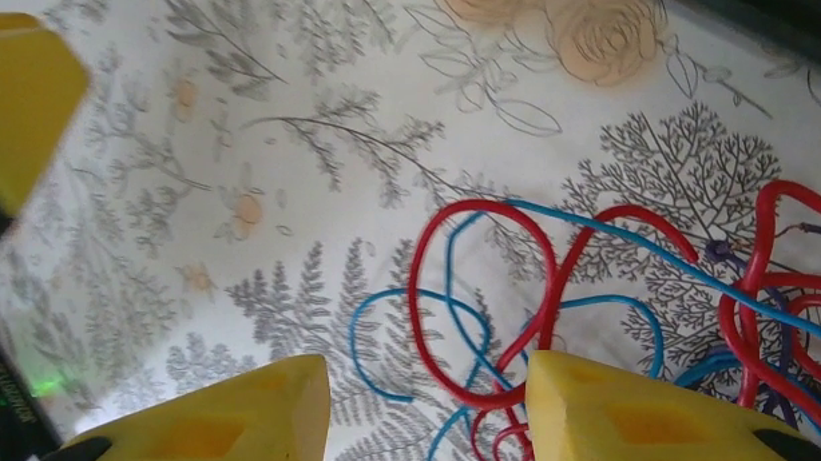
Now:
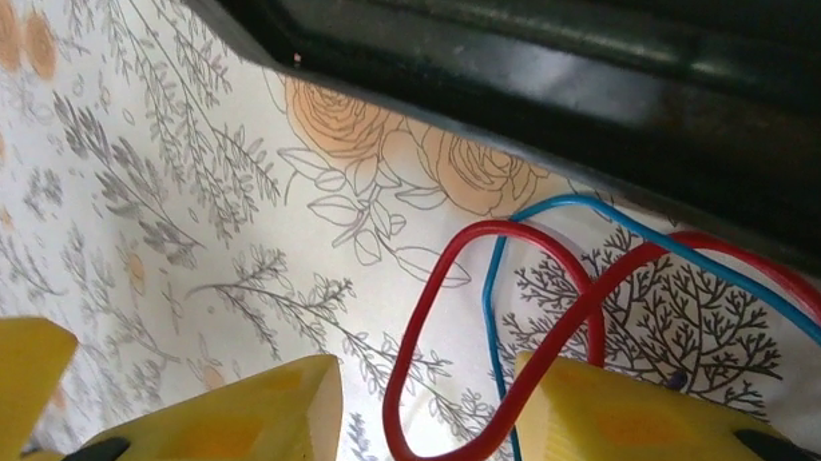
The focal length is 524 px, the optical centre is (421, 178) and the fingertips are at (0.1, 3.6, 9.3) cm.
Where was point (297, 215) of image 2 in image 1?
[406, 63]
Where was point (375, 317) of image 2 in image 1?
[457, 156]
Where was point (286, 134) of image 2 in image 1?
out of view
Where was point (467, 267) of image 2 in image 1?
[560, 121]
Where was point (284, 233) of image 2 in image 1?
[385, 77]
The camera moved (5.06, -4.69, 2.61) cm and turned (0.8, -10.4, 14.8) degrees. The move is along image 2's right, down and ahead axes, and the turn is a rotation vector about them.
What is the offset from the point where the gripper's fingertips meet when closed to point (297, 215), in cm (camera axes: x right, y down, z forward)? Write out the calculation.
Match in image 1: (406, 63)
Lens distortion: small
Corrected for the turn = (406, 63) rotated by (-0.8, 10.4, -14.8) degrees = (472, 65)
Parallax in x = 472 - 297 = 175 px
Pixels from centre = 472 - 421 = 51 px
Depth = (focal length · move right - pixels from centre · move ahead) / parallax = (524 · 5.06 - 51 · 2.61) / 175 = (2651.44 - 133.11) / 175 = 2518.33 / 175 = 14.4 cm
Right of the camera = (x - centre x) · depth / focal length = (297 - 421) · 14.4 / 524 = -3.4 cm
Down from the camera = (y - centre y) · depth / focal length = (215 - 178) · 14.4 / 524 = 1.0 cm
From the fingertips = (right, down, depth) - fingertips = (-3.4, 1.0, 14.4) - (0.1, 3.6, 9.3) = (-3.5, -2.6, 5.1) cm
Between the fingers? no
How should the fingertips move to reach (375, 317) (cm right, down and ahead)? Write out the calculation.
Match in image 1: (457, 156)
Lens distortion: small
Corrected for the turn = (457, 156) rotated by (-0.8, 10.4, -14.8) degrees = (548, 142)
Parallax in y = 142 - 317 = -175 px
Pixels from centre = 142 - 178 = -36 px
Depth = (focal length · move down - pixels from centre · move ahead) / parallax = (524 · (-4.69) - (-36) · 2.61) / (-175) = (-2457.56 - (-93.96)) / (-175) = -2363.6 / (-175) = 13.5 cm
Right of the camera = (x - centre x) · depth / focal length = (375 - 421) · 13.5 / 524 = -1.2 cm
Down from the camera = (y - centre y) · depth / focal length = (317 - 178) · 13.5 / 524 = 3.6 cm
From the fingertips = (right, down, depth) - fingertips = (-1.2, 3.6, 13.5) - (0.1, 3.6, 9.3) = (-1.3, 0.0, 4.2) cm
Between the fingers? no
